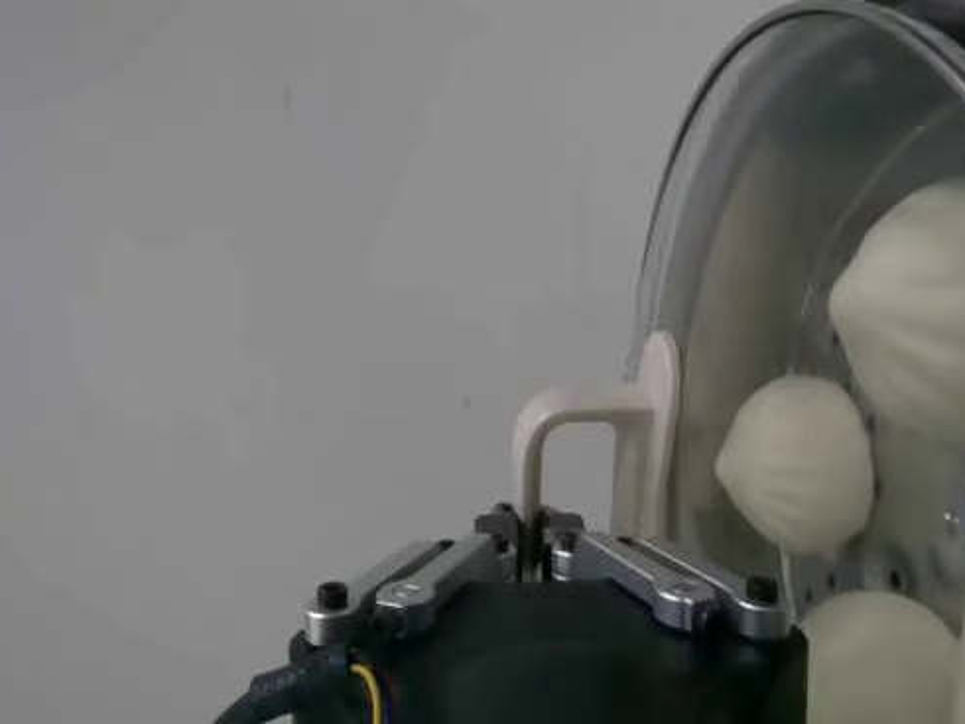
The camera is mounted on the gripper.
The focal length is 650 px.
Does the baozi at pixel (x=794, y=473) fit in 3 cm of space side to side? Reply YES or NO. NO.
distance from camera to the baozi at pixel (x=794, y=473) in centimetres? That's 26.3 cm.
